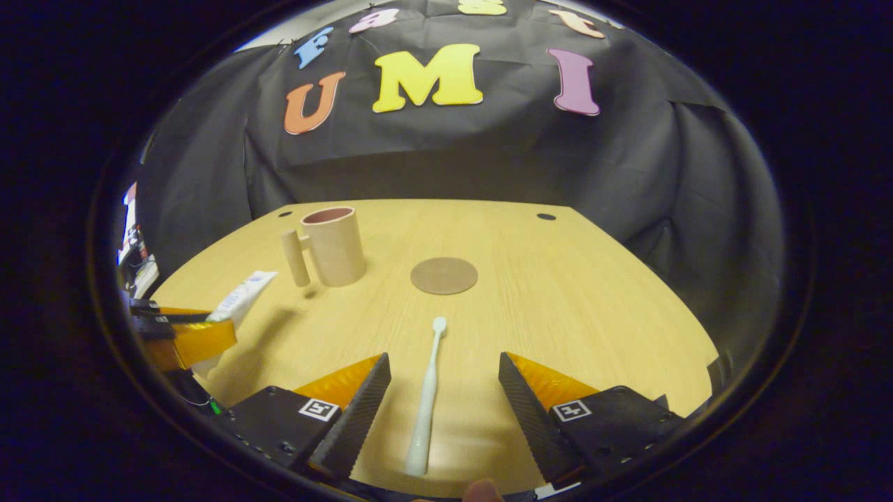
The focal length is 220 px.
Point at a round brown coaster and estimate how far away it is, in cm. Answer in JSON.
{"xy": [444, 275], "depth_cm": 29.4}
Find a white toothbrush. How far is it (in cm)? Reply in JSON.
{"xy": [428, 390], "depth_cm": 13.7}
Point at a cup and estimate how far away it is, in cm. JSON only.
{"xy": [333, 245], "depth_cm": 24.6}
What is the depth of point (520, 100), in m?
0.477
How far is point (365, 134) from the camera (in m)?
0.617
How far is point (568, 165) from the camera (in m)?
0.554
